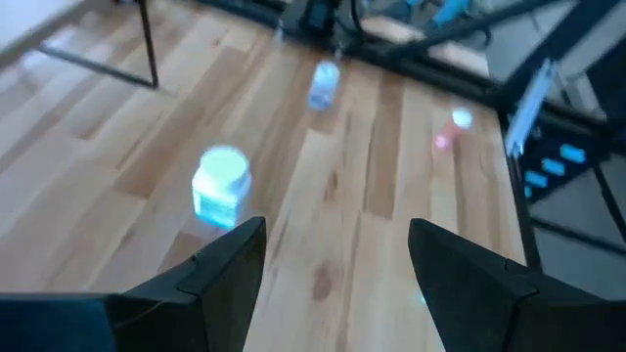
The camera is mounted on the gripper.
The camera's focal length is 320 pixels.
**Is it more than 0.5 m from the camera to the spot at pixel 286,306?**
no

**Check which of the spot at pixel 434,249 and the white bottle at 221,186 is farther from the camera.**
The white bottle at 221,186 is the farther one.

